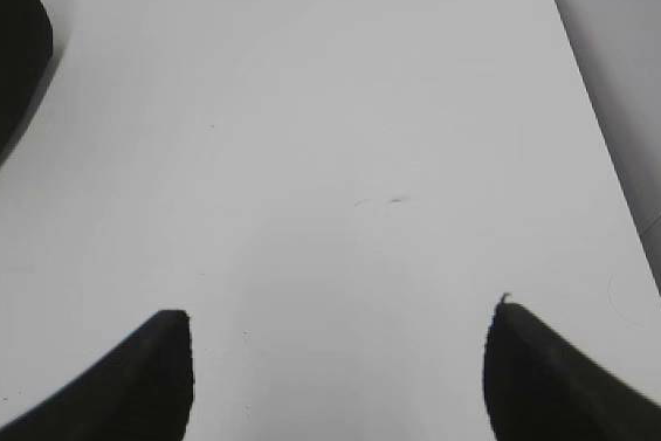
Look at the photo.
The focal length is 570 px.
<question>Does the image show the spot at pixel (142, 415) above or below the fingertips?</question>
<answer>The spot at pixel (142, 415) appears below the fingertips in the image.</answer>
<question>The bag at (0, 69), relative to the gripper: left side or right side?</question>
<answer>I'm going with left.</answer>
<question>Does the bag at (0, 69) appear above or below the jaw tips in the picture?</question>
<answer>In the picture, the bag at (0, 69) is above the jaw tips.</answer>
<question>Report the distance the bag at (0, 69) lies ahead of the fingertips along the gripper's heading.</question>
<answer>Still 253 mm.</answer>
